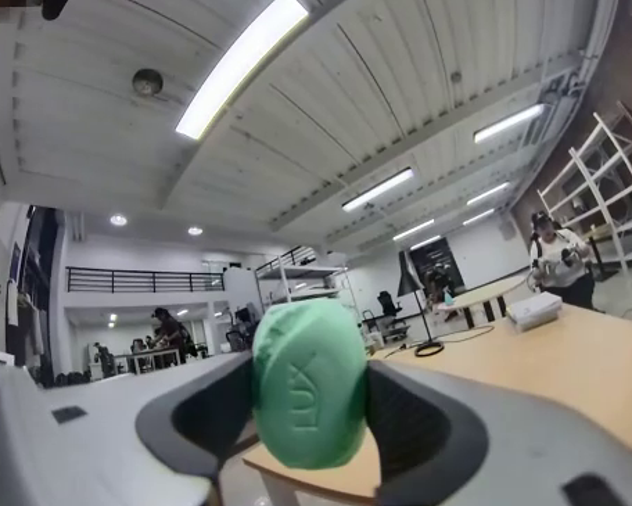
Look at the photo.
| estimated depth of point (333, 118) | 2.08 m |
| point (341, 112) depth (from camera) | 2.03 m |
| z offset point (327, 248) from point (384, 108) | 3.34 m |
